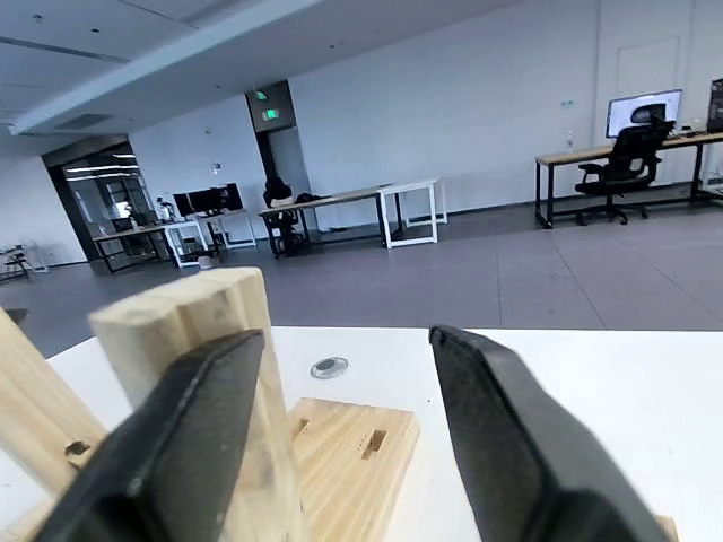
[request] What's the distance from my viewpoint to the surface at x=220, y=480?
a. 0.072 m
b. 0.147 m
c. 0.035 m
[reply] a. 0.072 m
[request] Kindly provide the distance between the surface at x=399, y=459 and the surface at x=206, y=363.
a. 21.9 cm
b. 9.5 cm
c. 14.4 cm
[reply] a. 21.9 cm
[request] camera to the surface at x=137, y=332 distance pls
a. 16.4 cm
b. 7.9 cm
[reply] b. 7.9 cm
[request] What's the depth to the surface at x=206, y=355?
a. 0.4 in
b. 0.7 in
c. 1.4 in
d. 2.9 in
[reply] d. 2.9 in
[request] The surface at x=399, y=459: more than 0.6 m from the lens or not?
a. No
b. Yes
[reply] a. No
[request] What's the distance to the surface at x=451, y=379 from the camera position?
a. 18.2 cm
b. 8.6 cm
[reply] b. 8.6 cm
